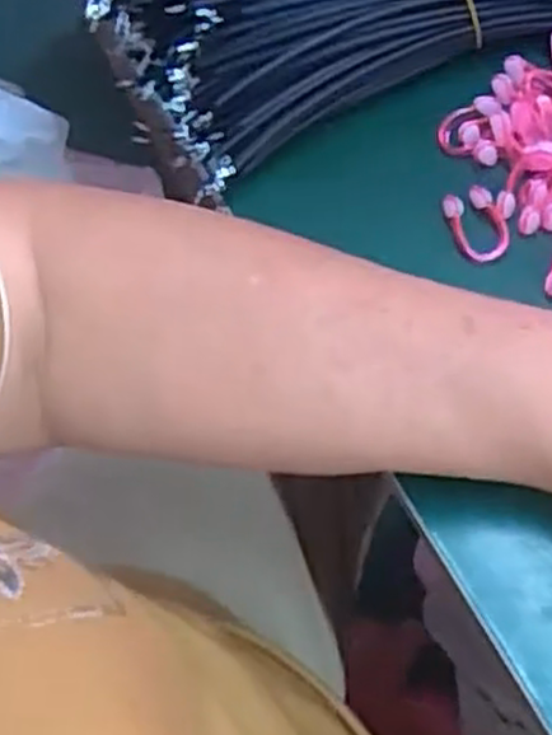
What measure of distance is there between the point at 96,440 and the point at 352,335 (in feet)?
0.353

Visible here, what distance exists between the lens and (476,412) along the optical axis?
0.307 metres

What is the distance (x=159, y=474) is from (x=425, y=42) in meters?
0.268

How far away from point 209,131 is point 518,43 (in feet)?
0.501

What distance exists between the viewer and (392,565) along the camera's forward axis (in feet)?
3.336

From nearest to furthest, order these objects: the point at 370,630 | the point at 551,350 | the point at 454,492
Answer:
the point at 551,350
the point at 454,492
the point at 370,630

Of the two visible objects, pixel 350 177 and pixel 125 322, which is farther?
pixel 350 177

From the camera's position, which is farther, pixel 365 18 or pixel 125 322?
pixel 365 18

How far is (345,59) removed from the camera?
1.372 feet

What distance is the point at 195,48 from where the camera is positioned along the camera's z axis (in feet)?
1.400

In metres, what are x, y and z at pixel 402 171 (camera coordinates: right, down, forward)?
(0.061, -0.095, 0.444)

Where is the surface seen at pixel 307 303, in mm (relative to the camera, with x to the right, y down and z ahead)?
(11, -23, 324)

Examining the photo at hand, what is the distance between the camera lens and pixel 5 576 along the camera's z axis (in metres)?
0.255

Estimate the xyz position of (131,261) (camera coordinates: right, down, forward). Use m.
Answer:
(-0.048, -0.037, 0.322)

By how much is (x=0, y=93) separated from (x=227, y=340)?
556 mm

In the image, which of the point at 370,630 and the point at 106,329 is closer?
the point at 106,329

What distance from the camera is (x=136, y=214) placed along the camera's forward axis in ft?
1.139

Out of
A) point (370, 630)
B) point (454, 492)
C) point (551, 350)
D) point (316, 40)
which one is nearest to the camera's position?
point (551, 350)

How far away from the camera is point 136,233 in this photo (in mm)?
334

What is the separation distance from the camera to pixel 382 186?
446 mm

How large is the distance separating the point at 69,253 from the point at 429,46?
20.6 cm

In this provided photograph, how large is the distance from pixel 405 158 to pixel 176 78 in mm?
113

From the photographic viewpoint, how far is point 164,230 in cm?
34.1
